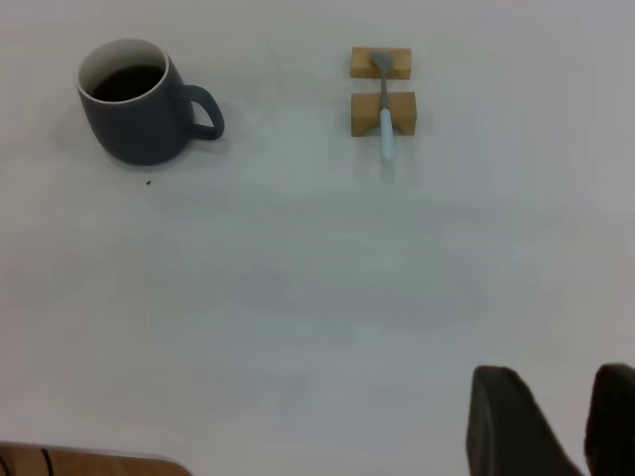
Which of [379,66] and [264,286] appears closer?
[264,286]

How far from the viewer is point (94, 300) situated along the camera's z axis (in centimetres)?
51.3

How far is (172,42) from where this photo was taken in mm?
660

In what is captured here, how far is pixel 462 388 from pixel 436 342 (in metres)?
0.041

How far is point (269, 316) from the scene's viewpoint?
505mm

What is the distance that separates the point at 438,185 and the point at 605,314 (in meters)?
0.180

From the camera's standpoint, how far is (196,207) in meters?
0.557

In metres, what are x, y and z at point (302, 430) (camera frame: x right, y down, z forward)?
(-0.008, 0.143, 0.460)

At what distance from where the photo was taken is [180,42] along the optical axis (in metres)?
0.660

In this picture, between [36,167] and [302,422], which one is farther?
[36,167]

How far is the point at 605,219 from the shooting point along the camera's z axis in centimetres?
54.7

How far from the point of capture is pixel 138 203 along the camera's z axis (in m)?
0.560

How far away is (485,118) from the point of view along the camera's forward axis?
0.605 metres

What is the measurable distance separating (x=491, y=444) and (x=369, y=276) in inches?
16.96

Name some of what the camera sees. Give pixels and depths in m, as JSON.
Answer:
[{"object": "cup", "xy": [139, 115], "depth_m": 0.532}, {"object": "spoon", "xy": [384, 109], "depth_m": 0.576}]

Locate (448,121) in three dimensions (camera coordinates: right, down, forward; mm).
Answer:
(136, -121, 604)

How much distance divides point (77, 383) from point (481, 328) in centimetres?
32.7
